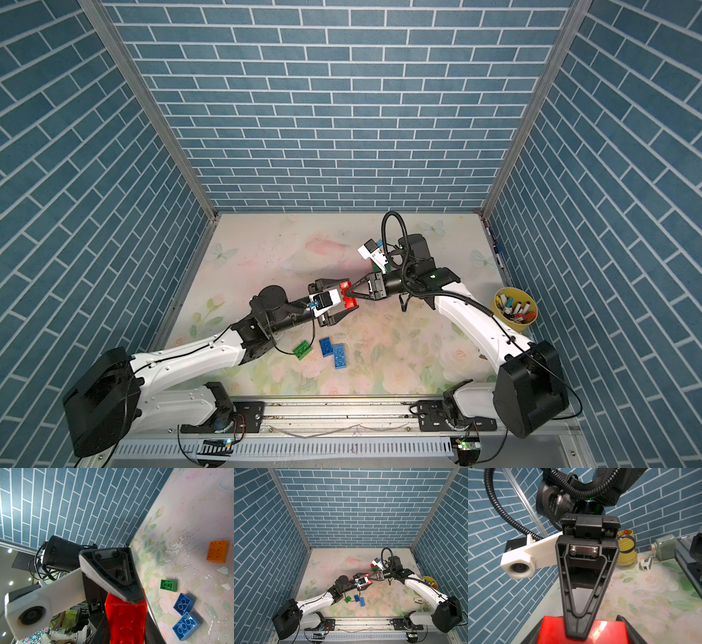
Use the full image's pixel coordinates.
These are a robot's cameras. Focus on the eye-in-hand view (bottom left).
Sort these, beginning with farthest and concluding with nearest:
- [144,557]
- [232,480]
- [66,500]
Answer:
[66,500] > [144,557] > [232,480]

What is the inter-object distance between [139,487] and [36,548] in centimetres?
74.1

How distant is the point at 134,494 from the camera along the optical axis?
1.927 ft

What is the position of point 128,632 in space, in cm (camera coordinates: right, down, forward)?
(1.0, 5.8, 7.9)

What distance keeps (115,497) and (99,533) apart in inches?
9.16

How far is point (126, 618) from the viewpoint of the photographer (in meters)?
0.077

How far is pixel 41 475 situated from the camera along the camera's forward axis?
0.499 m

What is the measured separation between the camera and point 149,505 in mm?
627

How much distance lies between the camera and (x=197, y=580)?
258mm

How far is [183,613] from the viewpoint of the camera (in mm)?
246

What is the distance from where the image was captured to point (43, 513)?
585 millimetres

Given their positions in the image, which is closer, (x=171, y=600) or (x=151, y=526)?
(x=171, y=600)

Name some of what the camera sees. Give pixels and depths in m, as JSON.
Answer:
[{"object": "orange brick", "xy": [217, 551], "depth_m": 0.219}]

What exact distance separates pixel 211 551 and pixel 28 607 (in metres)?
0.343

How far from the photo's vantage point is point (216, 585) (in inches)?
8.60

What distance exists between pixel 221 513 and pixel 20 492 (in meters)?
0.817

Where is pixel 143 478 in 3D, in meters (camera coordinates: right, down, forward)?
(0.148, -0.395, 0.549)

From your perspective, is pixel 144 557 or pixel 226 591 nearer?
pixel 226 591
